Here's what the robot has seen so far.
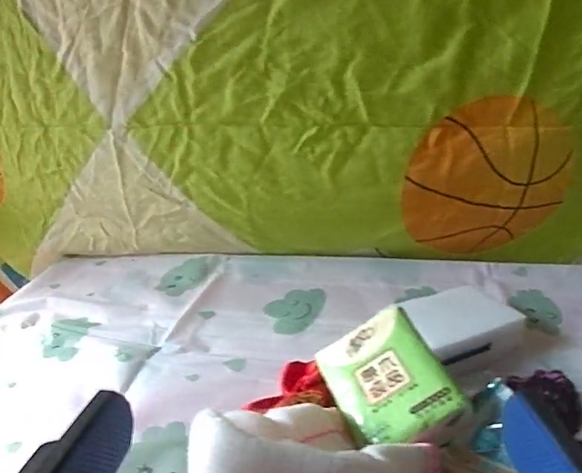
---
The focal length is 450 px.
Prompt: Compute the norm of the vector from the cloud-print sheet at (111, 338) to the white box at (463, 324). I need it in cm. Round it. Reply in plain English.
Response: I'd say 25 cm.

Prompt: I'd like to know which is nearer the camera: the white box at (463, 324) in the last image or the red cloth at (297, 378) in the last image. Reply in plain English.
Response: It looks like the red cloth is nearer.

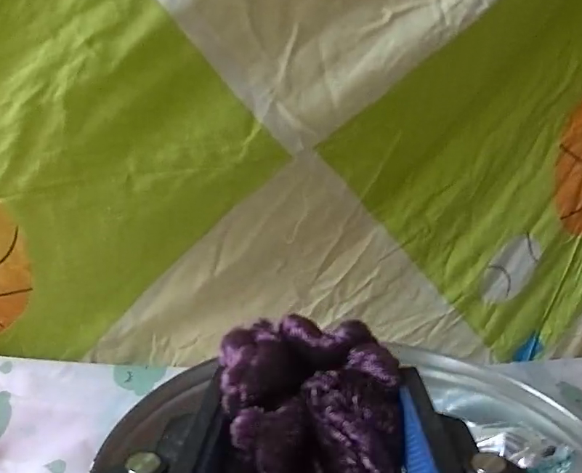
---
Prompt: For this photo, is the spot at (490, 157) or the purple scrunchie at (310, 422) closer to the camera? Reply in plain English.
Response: I'd say the purple scrunchie at (310, 422).

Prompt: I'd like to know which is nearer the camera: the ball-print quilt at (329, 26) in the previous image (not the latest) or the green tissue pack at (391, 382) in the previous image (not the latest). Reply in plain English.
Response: Should be the green tissue pack.

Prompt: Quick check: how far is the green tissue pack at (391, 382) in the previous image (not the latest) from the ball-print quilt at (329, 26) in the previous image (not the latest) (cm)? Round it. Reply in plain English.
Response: I'd say 25 cm.

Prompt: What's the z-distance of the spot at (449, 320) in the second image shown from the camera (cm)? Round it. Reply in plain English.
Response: Somewhere near 38 cm.

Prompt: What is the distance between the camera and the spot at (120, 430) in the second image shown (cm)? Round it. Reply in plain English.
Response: Roughly 18 cm from the viewpoint.

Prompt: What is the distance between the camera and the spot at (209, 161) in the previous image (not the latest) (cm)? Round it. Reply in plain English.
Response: The depth is 37 cm.

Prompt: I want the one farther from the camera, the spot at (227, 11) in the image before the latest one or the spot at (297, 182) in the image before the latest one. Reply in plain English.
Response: The spot at (297, 182) in the image before the latest one, by depth.

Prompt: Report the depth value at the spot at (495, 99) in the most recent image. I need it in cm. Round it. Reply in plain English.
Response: Its depth is about 32 cm.

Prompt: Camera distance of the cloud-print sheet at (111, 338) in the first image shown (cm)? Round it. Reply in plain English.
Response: 31 cm, roughly.

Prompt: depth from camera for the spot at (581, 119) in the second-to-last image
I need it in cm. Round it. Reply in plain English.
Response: 29 cm, roughly.

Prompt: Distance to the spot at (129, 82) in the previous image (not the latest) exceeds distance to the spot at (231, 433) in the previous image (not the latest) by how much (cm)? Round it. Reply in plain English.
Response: by 23 cm

